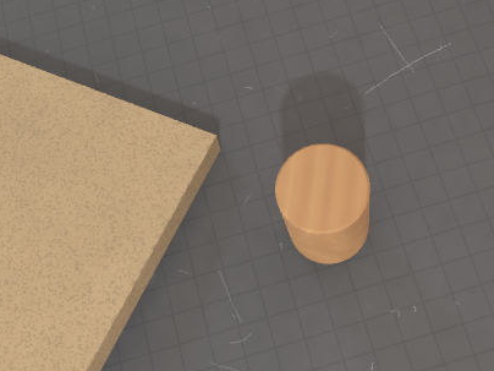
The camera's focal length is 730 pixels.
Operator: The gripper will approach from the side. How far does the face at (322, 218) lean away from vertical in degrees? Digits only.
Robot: 90
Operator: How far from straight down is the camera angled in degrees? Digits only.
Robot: 20
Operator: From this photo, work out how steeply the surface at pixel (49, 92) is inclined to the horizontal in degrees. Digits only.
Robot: 8
